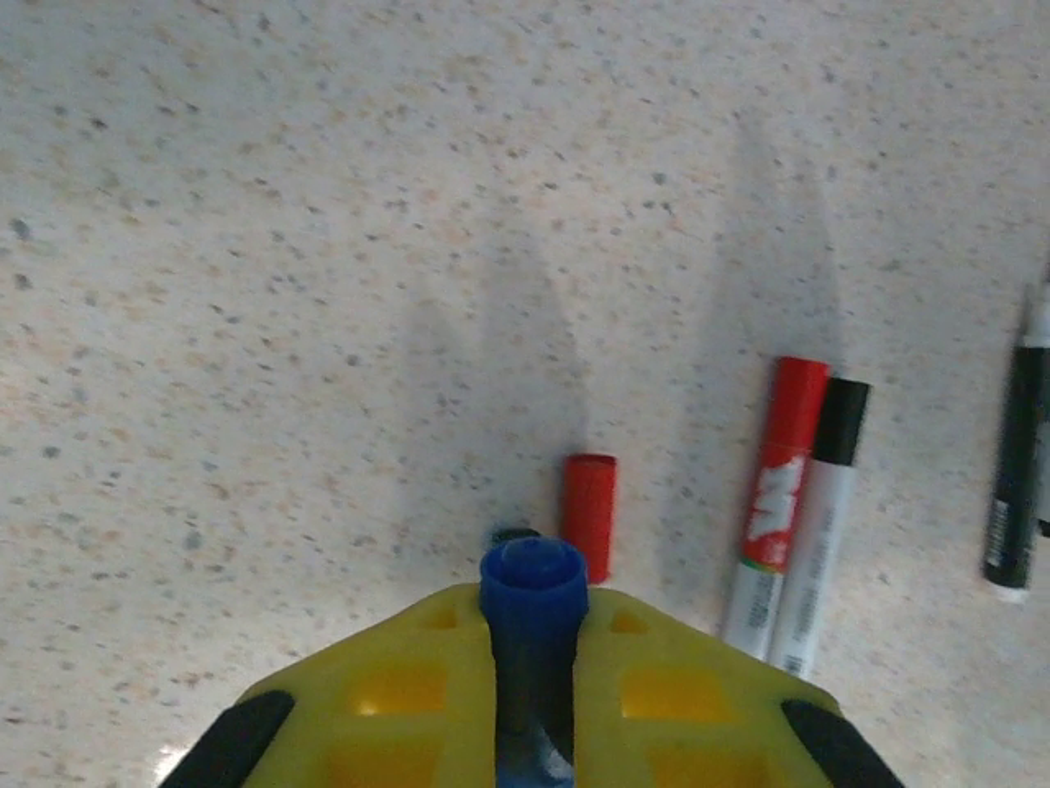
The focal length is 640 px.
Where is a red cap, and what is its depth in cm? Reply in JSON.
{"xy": [588, 501], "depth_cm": 19.3}
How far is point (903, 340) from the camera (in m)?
0.251
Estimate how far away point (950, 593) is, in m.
0.285
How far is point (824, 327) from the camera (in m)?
0.235
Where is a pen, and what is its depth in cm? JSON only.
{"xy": [1011, 517], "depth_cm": 27.9}
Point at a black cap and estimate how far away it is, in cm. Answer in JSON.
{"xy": [844, 406], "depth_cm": 22.8}
